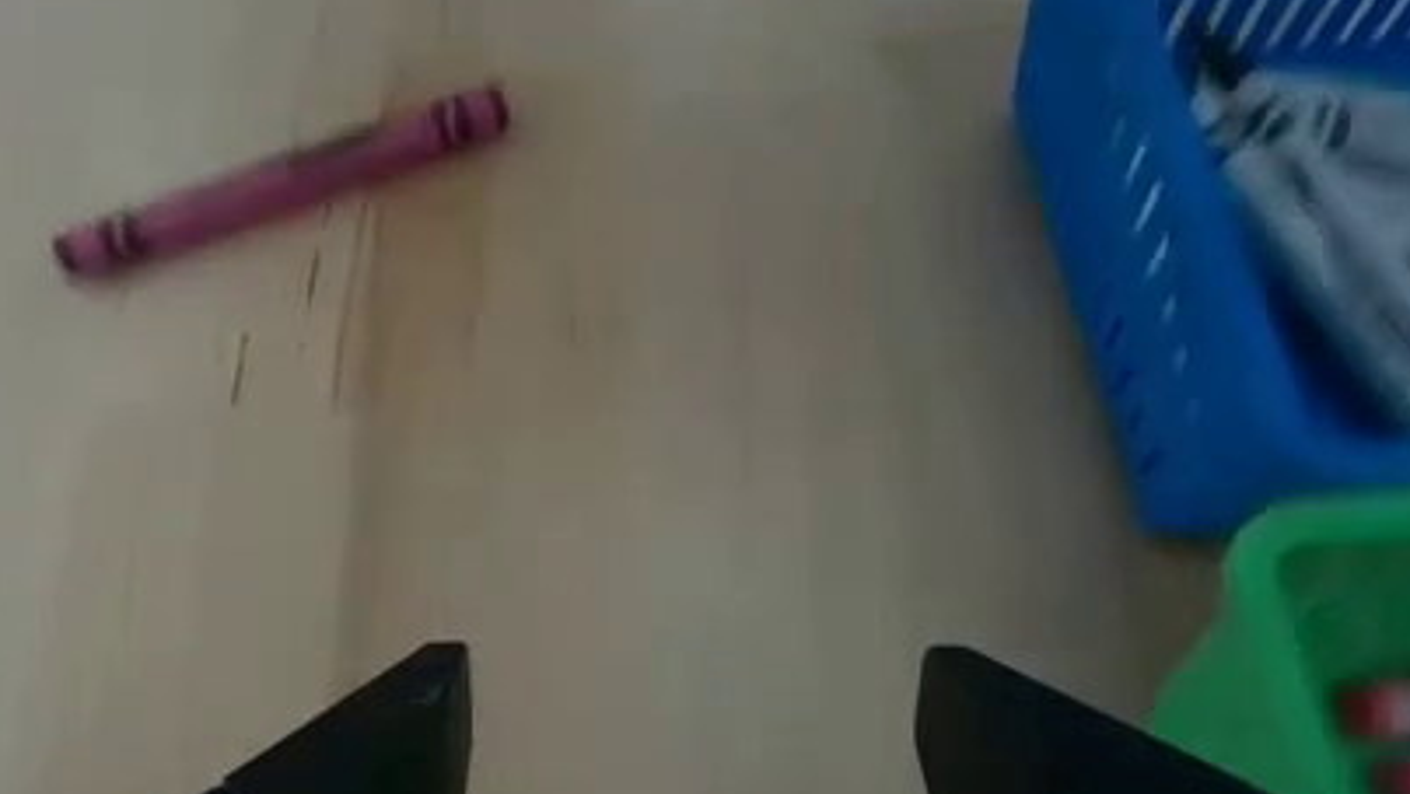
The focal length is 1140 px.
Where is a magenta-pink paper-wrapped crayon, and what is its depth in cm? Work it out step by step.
Location: (390, 148)
Opposite edges: (62, 262), (508, 107)
Span in the image = √((508 - 62)² + (262 - 107)²) = 472 px
Actual span ≈ 8.2 cm
Distance from the camera = focal length · actual span / span in the image = 1140 · 8.2 / 472 = 19.8 cm
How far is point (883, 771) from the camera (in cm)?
16.7
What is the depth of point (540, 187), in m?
0.203
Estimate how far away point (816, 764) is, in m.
0.167
